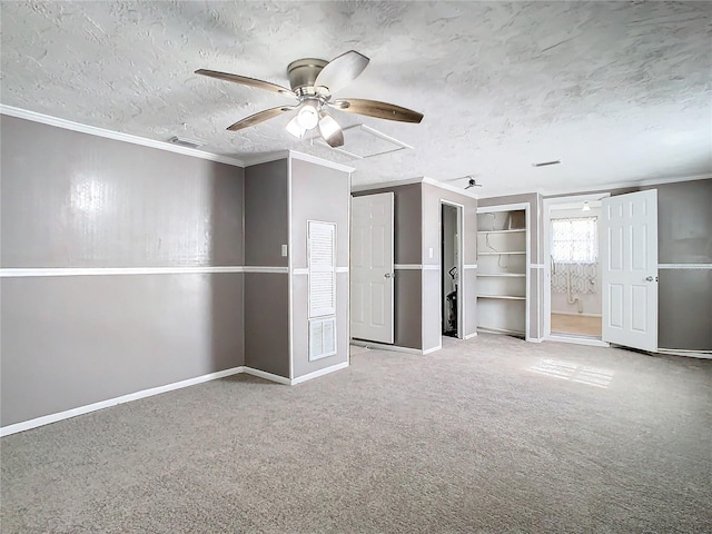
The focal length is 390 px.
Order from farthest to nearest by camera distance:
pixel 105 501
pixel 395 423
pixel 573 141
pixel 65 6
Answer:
pixel 573 141
pixel 395 423
pixel 105 501
pixel 65 6

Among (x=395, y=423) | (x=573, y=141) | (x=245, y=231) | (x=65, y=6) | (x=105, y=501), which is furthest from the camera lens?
(x=245, y=231)

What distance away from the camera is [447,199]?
5.63 metres

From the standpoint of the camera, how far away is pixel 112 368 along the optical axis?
3.28 m

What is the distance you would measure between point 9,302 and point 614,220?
6.55 metres

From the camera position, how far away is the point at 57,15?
1.69 metres

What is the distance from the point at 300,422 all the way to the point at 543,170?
3.82 m

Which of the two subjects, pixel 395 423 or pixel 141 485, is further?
pixel 395 423

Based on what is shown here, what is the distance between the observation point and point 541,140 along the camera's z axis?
3428 mm

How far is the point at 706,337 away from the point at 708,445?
312 cm

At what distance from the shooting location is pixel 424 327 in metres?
5.09

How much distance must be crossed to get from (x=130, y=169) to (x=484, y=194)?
4.82 meters

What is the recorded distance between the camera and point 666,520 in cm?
182

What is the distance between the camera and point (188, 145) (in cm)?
362

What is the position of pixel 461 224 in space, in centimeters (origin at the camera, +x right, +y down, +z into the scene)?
(163, -66, 608)

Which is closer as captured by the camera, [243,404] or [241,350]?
[243,404]

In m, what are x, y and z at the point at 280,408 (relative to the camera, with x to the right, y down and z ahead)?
(-0.61, 1.16, 3.20)

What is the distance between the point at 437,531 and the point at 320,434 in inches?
45.1

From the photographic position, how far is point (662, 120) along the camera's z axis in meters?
2.94

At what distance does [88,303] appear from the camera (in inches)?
124

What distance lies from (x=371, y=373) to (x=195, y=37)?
3.38 m

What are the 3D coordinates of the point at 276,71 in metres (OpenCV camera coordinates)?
(-0.44, -1.09, 2.18)

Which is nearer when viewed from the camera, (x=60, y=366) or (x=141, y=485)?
(x=141, y=485)
